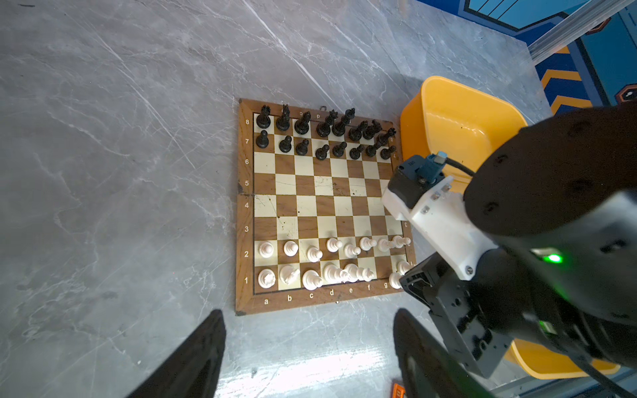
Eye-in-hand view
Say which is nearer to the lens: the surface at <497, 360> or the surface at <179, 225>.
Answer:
the surface at <497, 360>
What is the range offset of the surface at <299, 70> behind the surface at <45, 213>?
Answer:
Something like 13.9 cm.
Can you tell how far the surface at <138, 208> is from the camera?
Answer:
23.7 cm.
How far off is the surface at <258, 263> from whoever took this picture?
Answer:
Roughly 24.5 cm.
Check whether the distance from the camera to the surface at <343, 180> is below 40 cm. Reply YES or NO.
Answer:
YES
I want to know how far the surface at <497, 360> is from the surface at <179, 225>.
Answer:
About 30.1 cm apart.
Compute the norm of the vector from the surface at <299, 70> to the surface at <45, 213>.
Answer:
33.8 cm
